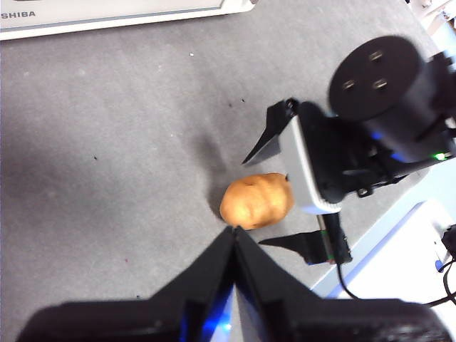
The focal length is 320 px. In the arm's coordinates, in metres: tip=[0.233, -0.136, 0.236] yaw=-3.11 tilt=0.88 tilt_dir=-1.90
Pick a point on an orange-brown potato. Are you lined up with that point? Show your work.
Orange-brown potato: at (256, 200)
Where the gripper would land if lowered vertically: (141, 298)
Error right in the image ≈ 0.100 m
Error up in the image ≈ 0.095 m
Image right, in the arm's axes = (cos(yaw), sin(yaw)) = (cos(-3.11), sin(-3.11)) = (-1.000, -0.032)
Image up, in the arm's axes = (-sin(yaw), cos(yaw)) = (0.032, -1.000)
Move = error right × image right + error up × image up = 0.100 × (-1.000, -0.032) + 0.095 × (0.032, -1.000) = (-0.097, -0.098) m
Target = tip + move = (0.233, -0.136) + (-0.097, -0.098) = (0.136, -0.234) m
Distance to move = √((-0.097)² + (-0.098)²) = 0.138 m
Lined up (within 0.02 m)? 0.138 ≥ 0.02, so no
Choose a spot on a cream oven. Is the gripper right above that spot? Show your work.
Cream oven: at (107, 15)
Where the gripper would land if lowered vertically: (141, 298)
Error right in the image ≈ -0.079 m
Error up in the image ≈ 0.287 m
Image right, in the arm's axes = (cos(yaw), sin(yaw)) = (cos(-3.11), sin(-3.11)) = (-1.000, -0.032)
Image up, in the arm's axes = (-sin(yaw), cos(yaw)) = (0.032, -1.000)
Move = error right × image right + error up × image up = -0.079 × (-1.000, -0.032) + 0.287 × (0.032, -1.000) = (0.088, -0.284) m
Target = tip + move = (0.233, -0.136) + (0.088, -0.284) = (0.321, -0.420) m
Distance to move = √(0.088² + (-0.284)²) = 0.297 m
Lined up (within 0.02 m)? 0.297 ≥ 0.02, so no
